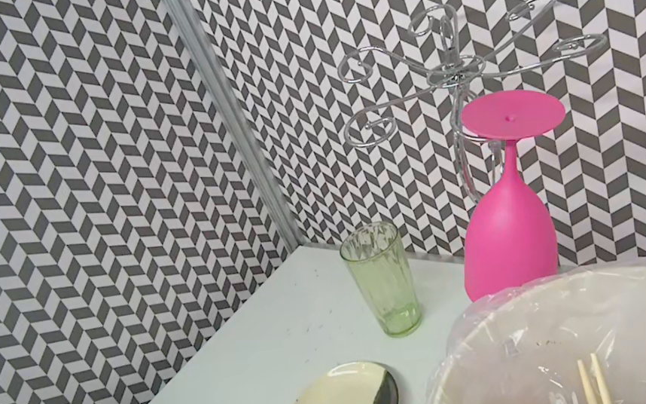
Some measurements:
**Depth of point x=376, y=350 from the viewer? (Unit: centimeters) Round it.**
70 centimetres

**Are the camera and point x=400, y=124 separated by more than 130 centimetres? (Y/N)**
N

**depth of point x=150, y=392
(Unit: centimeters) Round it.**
87 centimetres

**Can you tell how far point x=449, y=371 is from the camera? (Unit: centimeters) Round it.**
30 centimetres

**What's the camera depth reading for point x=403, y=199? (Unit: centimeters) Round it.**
80 centimetres

